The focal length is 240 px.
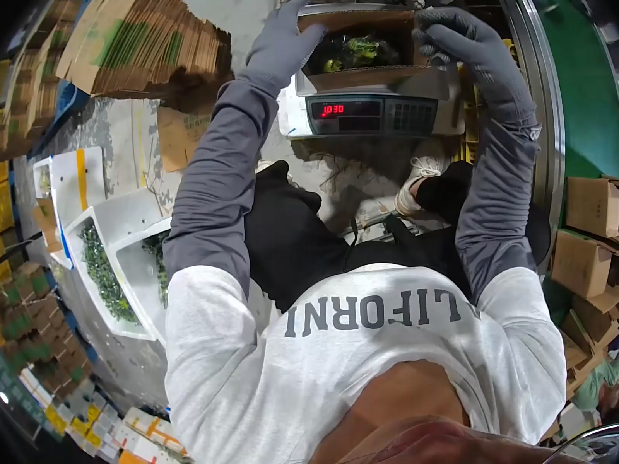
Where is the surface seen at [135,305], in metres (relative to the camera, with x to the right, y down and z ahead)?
(-0.566, 0.232, 0.590)

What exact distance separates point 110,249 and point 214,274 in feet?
1.881

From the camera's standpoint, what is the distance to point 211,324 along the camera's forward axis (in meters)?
0.187

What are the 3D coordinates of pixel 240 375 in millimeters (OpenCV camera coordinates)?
(-56, 114, 160)

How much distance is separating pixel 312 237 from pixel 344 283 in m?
0.129

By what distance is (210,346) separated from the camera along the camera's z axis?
174 mm

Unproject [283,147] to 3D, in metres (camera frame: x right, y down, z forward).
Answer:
(-0.076, -0.247, 0.667)

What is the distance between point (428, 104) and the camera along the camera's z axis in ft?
1.370

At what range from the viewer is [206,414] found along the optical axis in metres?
0.127

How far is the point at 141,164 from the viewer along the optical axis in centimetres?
73.8

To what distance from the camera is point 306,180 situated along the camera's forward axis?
68.9 centimetres

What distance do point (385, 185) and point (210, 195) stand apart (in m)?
0.543

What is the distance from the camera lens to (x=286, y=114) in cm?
54.5

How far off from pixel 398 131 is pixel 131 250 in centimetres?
80.1

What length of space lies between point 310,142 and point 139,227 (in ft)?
2.026

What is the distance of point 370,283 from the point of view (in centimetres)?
24.7

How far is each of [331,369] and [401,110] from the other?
0.500m

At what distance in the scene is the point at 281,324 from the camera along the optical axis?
8.64 inches
